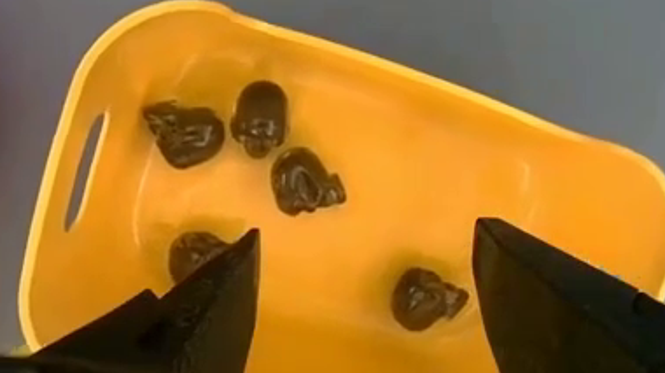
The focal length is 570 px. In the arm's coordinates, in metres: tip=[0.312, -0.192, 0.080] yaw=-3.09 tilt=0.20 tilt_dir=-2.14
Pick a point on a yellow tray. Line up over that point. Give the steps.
Yellow tray: at (559, 205)
Spot straight below the gripper: (307, 165)
Gap right in the picture ~ 0.080 m
Gap up in the picture ~ -0.013 m
Picture right, in the arm's axes = (cos(yaw), sin(yaw)) = (cos(-3.09), sin(-3.09)) = (-0.999, -0.052)
Picture up, in the arm's axes = (-sin(yaw), cos(yaw)) = (0.052, -0.999)
Move = gap right * picture right + gap up * picture up = 0.080 * (-0.999, -0.052) + (-0.013) * (0.052, -0.999) = (-0.081, 0.009) m
New position = tip + move = (0.312, -0.192) + (-0.081, 0.009) = (0.231, -0.183) m
Length of the move = sqrt((-0.081)**2 + 0.009**2) = 0.081 m
Lined up before moving (within 0.02 m)? 0.081 >= 0.02, so no
